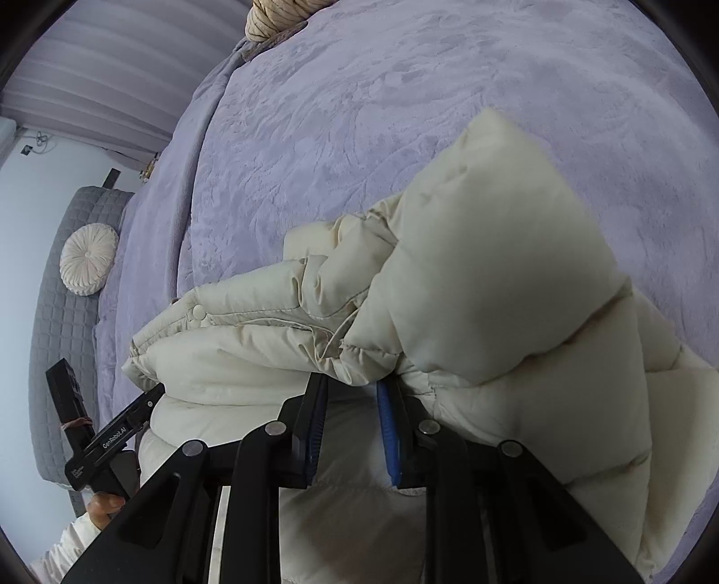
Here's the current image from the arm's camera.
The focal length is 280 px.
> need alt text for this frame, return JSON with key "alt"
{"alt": "Black gripper jaws over a cream puffer jacket on a purple bed cover"}
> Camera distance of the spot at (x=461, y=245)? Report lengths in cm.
Seen from the camera, the spot at (x=461, y=245) lies at a depth of 6.2 centimetres.
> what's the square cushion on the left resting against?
The cushion is round, not square, and it's against a grey quilted surface.
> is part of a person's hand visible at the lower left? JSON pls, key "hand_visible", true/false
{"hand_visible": true}
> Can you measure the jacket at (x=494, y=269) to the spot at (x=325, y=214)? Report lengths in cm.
Between the jacket at (x=494, y=269) and the spot at (x=325, y=214), the distance is 10.1 centimetres.
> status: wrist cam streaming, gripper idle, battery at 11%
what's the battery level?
11%
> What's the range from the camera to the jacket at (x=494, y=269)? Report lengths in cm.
The distance from the camera to the jacket at (x=494, y=269) comes out to 6.0 centimetres.
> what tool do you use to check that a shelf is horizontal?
A spirit level
